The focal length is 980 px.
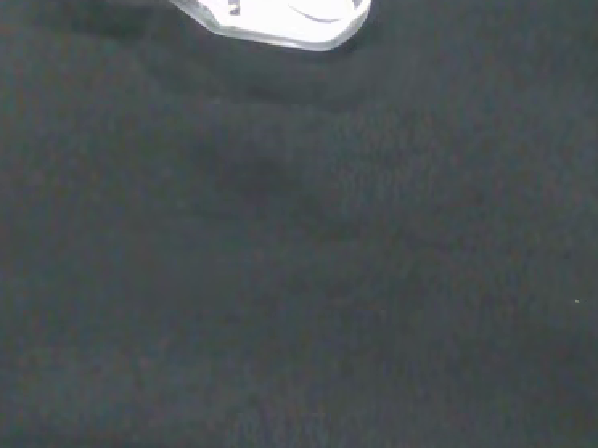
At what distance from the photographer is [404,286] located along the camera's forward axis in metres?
0.270

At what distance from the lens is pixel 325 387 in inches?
10.16

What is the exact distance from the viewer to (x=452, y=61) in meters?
0.303

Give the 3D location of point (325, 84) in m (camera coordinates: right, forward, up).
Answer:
(0.008, 0.302, 0.043)

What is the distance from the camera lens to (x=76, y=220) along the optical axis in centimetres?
28.5

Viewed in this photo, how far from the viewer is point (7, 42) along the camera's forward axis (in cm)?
31.5

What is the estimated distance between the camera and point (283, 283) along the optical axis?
10.72 inches

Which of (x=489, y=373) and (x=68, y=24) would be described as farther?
(x=68, y=24)

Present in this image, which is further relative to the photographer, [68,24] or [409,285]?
[68,24]

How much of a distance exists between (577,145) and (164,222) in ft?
0.404

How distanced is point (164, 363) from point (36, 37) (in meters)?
0.119

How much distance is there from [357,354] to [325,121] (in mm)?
74

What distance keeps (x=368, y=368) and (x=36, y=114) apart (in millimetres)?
129

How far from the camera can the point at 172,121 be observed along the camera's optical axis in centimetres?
29.8

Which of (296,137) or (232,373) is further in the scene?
(296,137)

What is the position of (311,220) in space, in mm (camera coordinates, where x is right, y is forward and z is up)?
(3, 281, 1)

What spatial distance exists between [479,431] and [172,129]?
126 millimetres

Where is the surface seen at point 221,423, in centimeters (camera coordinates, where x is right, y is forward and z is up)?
(-2.0, 25.5, -5.1)

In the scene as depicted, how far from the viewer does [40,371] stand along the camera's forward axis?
0.265 meters

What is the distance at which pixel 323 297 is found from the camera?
270 mm

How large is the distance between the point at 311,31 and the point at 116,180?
0.250 ft
